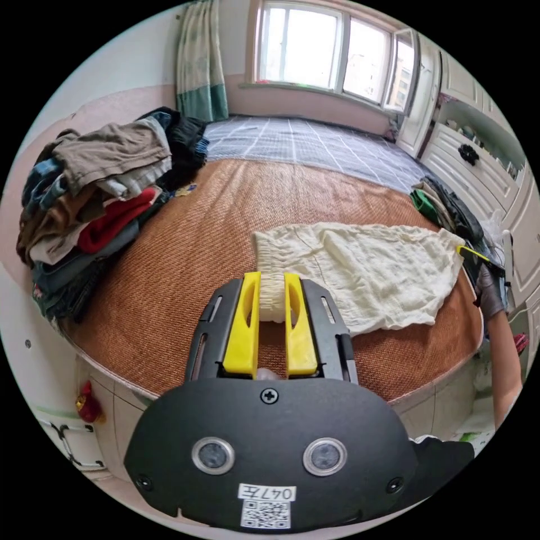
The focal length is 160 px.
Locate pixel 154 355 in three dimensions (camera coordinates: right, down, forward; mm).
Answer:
(-353, 241, 363)

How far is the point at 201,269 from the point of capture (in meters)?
0.523

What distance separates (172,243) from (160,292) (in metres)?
0.217

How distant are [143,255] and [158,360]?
0.419 meters

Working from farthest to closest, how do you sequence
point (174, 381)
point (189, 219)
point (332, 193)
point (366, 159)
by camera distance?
point (366, 159) → point (332, 193) → point (189, 219) → point (174, 381)

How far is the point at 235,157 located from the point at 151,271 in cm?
109.3

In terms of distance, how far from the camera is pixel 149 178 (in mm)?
413

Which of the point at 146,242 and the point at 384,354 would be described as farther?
the point at 146,242

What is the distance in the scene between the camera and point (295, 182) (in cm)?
90.7

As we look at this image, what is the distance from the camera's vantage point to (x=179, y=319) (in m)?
0.428

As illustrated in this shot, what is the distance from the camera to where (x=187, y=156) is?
67.9cm

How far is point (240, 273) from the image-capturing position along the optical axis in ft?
1.715

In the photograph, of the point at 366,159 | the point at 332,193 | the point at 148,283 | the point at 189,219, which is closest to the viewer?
the point at 148,283

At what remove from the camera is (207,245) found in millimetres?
581

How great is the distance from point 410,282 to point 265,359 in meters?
0.681

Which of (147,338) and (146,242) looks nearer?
(147,338)

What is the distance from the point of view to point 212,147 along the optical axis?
48.61 inches

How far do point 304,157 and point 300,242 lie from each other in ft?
3.579

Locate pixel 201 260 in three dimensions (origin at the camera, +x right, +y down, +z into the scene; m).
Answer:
(-0.257, -0.053, 0.543)

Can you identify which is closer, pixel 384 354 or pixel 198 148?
pixel 384 354

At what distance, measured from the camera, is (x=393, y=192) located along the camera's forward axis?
1.058 m

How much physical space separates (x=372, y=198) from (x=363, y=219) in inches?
13.42

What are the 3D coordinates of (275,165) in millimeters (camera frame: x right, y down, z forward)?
(20, -822, 1023)
